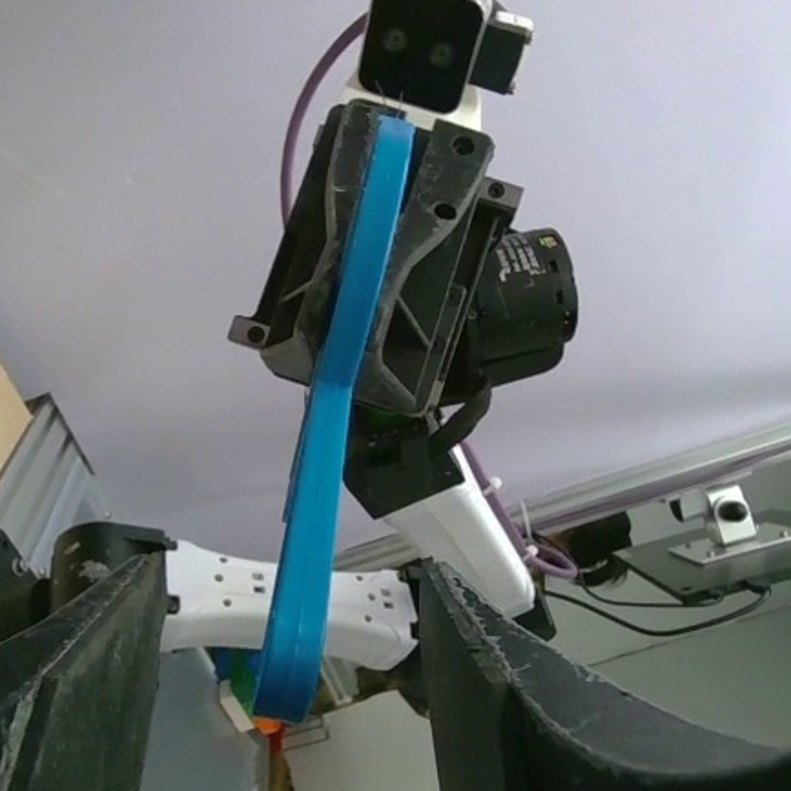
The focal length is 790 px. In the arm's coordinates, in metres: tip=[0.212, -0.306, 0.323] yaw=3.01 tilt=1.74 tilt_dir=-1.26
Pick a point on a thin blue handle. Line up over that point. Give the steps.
Thin blue handle: pixel (301, 589)
Spot straight below the gripper: left of the image
Gap right in the image ≈ -0.005 m (measured in the arm's xy plane; from this camera angle, the point appears right of the landing spot)
Gap up in the image ≈ -0.016 m
Image right, in the arm's axes = (cos(yaw), sin(yaw)) = (cos(3.01), sin(3.01)) = (-0.991, 0.131)
Image up, in the arm's axes = (-sin(yaw), cos(yaw)) = (-0.131, -0.991)
Move = gap right × image right + gap up × image up = -0.005 × (-0.991, 0.131) + (-0.016) × (-0.131, -0.991) = (0.007, 0.015) m
Target = tip + move = (0.212, -0.306) + (0.007, 0.015) = (0.219, -0.291) m
Length of the move = √(0.007² + 0.015²) = 0.017 m
Lined up before the move (within 0.02 m)? 0.017 < 0.02, so yes
